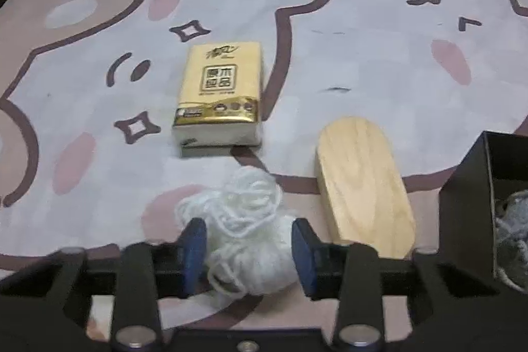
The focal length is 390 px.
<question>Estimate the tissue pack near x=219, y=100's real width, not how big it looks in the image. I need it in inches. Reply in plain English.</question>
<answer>Around 2.2 inches across.</answer>
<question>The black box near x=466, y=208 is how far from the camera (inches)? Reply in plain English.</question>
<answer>The camera is 7.2 inches from the black box near x=466, y=208.</answer>
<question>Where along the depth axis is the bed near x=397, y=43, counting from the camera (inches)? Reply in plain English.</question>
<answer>11.6 inches from the camera.</answer>
